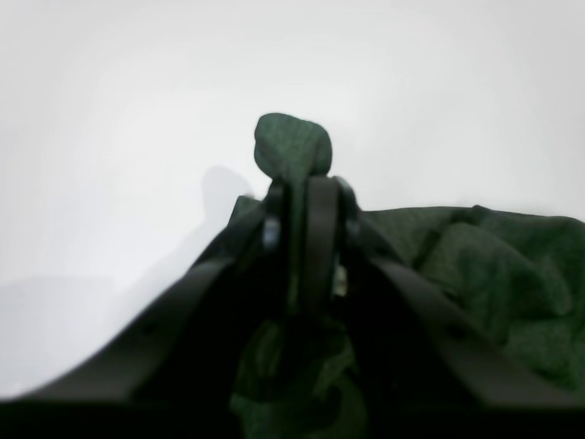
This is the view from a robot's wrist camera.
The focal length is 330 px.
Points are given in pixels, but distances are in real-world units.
As the crow flies, pixel (239, 242) to pixel (499, 311) is 12.8 cm.
Measured point to point, pixel (495, 113) and pixel (9, 35) are 23.8 cm apart.
Pixel (495, 113) sits 18.0 cm from the camera.
A straight line from pixel (183, 121) to pixel (502, 203) would be 17.0 cm long.
